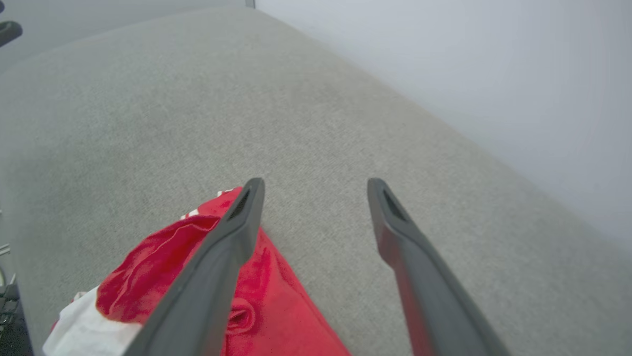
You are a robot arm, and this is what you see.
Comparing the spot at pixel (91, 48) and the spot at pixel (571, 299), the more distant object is the spot at pixel (91, 48).
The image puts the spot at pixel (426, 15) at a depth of 47.3 centimeters.
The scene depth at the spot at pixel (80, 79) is 34.2 centimeters.
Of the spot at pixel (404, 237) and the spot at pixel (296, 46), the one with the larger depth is the spot at pixel (296, 46).
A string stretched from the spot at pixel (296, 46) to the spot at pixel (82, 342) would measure 47.5 centimeters.
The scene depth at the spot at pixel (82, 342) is 16.8 centimeters.
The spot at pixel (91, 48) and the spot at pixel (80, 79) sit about 9.4 centimeters from each other.
